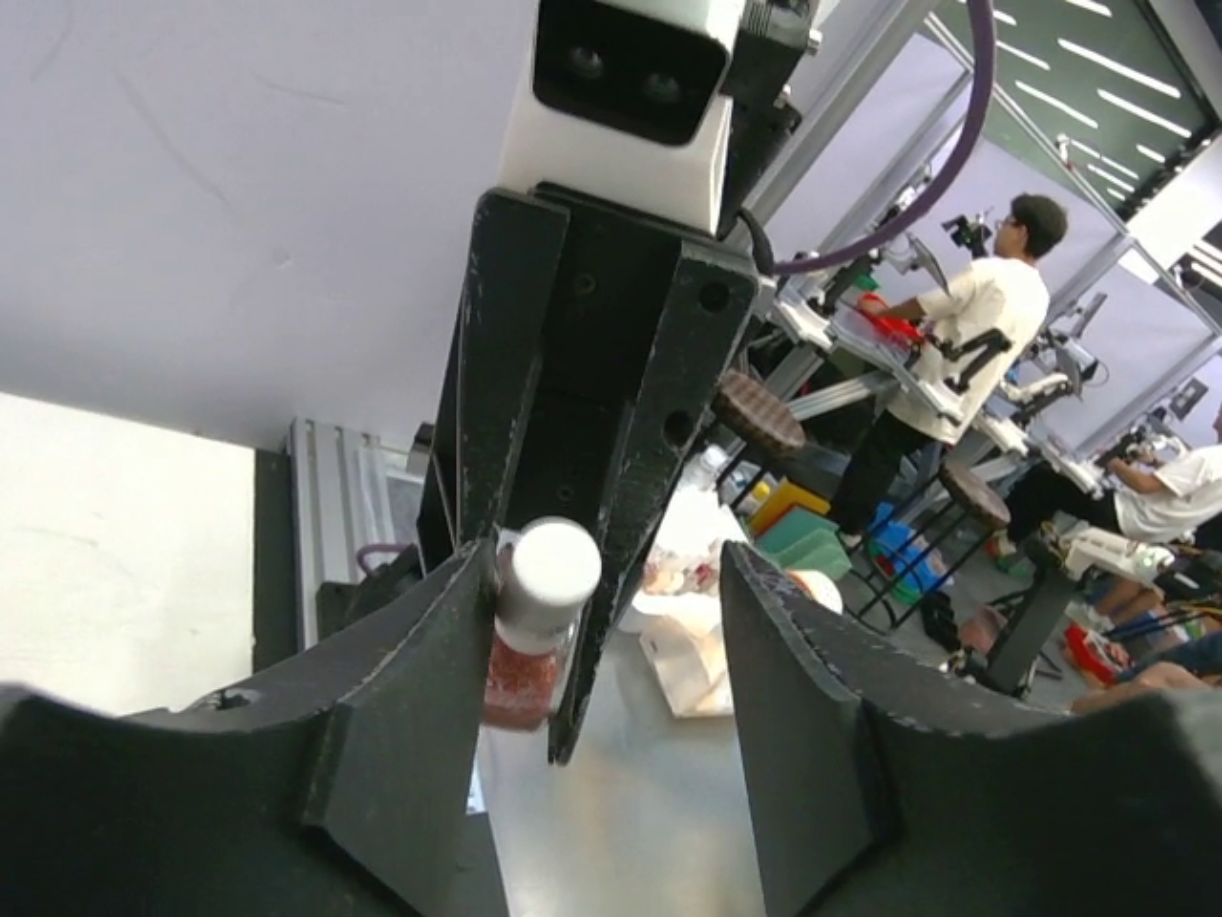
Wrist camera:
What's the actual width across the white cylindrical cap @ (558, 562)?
1.5 cm
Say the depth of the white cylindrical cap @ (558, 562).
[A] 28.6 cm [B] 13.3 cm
[B] 13.3 cm
